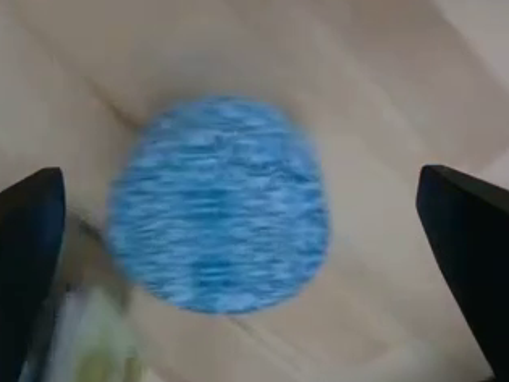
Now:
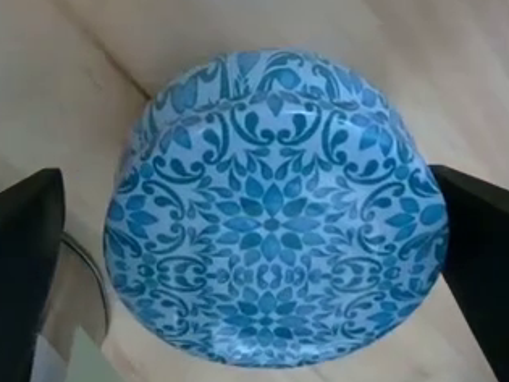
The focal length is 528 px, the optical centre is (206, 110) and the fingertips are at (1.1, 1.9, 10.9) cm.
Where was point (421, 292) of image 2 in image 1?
[317, 252]
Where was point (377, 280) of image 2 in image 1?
[282, 243]
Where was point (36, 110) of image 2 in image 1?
[61, 141]
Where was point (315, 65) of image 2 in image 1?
[239, 105]
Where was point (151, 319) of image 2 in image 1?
[137, 276]
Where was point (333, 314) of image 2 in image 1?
[258, 269]
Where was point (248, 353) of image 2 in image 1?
[204, 300]
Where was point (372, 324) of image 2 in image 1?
[287, 276]
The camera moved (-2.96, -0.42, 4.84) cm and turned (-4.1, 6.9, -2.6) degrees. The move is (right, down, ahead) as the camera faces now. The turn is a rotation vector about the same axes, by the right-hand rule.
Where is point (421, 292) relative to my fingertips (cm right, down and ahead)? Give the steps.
Same point in image 1: (317, 252)
Lens distortion: small
Corrected for the turn = (317, 252) rotated by (4.1, -6.9, 2.6) degrees = (245, 213)
Disparity in x = 245 - 421 = -176 px
Pixels from centre = 245 - 206 = 39 px
Depth = (focal length * move right - pixels from centre * move ahead) / disparity = (528 * (-2.96) - 39 * 4.84) / (-176) = (-1562.88 - 188.76) / (-176) = -1751.64 / (-176) = 10.0 cm
Right of the camera = (x - centre x) * depth / focal length = (421 - 206) * 10.0 / 528 = 4.1 cm
Down from the camera = (y - centre y) * depth / focal length = (292 - 110) * 10.0 / 528 = 3.4 cm
From the fingertips = (right, down, depth) - fingertips = (4.1, 3.4, 10.0) - (1.1, 1.9, 10.9) = (3.0, 1.5, -0.9) cm
Between the fingers? maybe
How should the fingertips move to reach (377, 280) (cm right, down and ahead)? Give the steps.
Same point in image 1: (282, 243)
Lens distortion: small
Corrected for the turn = (282, 243) rotated by (4.1, -6.9, 2.6) degrees = (212, 204)
Disparity in x = 212 - 377 = -165 px
Pixels from centre = 212 - 206 = 6 px
Depth = (focal length * move right - pixels from centre * move ahead) / disparity = (528 * (-2.96) - 6 * 4.84) / (-165) = (-1562.88 - 29.04) / (-165) = -1591.92 / (-165) = 9.6 cm
Right of the camera = (x - centre x) * depth / focal length = (377 - 206) * 9.6 / 528 = 3.1 cm
Down from the camera = (y - centre y) * depth / focal length = (280 - 110) * 9.6 / 528 = 3.1 cm
From the fingertips = (right, down, depth) - fingertips = (3.1, 3.1, 9.6) - (1.1, 1.9, 10.9) = (2.0, 1.2, -1.3) cm
Between the fingers? maybe
